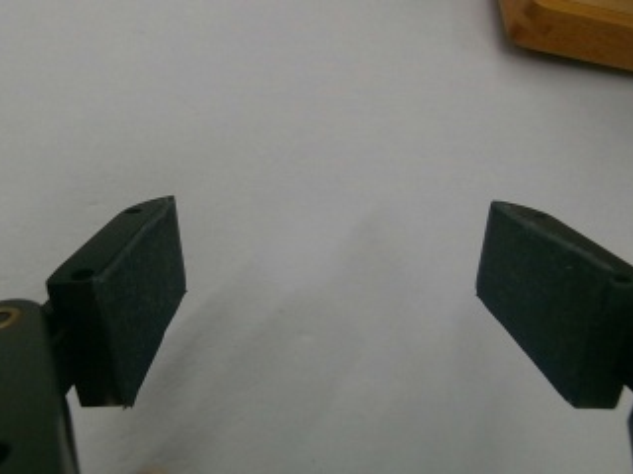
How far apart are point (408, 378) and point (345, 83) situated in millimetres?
121

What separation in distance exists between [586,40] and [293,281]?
0.563 ft

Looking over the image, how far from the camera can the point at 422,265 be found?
0.466 feet

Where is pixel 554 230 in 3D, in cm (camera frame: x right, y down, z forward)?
(4.7, -0.1, 8.6)

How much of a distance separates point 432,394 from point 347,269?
44 mm

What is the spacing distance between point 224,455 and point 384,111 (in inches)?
5.37

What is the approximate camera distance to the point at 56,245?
0.414ft

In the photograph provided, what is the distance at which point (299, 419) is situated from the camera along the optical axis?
11.3cm

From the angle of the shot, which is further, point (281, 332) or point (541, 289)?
point (281, 332)

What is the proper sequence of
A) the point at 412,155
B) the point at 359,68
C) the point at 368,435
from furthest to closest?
the point at 359,68
the point at 412,155
the point at 368,435

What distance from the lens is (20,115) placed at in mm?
148

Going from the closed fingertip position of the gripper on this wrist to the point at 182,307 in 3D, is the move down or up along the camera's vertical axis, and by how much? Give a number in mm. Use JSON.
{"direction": "down", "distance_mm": 25}

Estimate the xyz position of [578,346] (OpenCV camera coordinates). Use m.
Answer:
(0.046, 0.019, 0.076)

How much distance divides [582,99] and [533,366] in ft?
0.44

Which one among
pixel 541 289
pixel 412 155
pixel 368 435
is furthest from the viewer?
pixel 412 155

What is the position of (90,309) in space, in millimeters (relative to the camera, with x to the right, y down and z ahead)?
(-36, 12, 67)

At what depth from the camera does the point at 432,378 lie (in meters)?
0.12

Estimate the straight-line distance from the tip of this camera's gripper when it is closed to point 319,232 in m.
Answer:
0.04

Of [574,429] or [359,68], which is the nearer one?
[574,429]

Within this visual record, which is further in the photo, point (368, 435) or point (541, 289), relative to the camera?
point (368, 435)

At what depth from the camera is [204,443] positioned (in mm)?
106

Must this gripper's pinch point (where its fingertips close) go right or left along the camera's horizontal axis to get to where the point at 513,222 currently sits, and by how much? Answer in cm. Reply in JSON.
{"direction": "right", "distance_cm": 4.1}

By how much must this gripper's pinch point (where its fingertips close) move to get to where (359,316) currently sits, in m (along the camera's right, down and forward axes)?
(0.011, 0.029, 0.022)

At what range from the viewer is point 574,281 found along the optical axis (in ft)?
0.25

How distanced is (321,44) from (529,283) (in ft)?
0.48

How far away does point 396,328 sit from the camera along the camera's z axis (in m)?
0.13

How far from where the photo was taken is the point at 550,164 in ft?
0.57
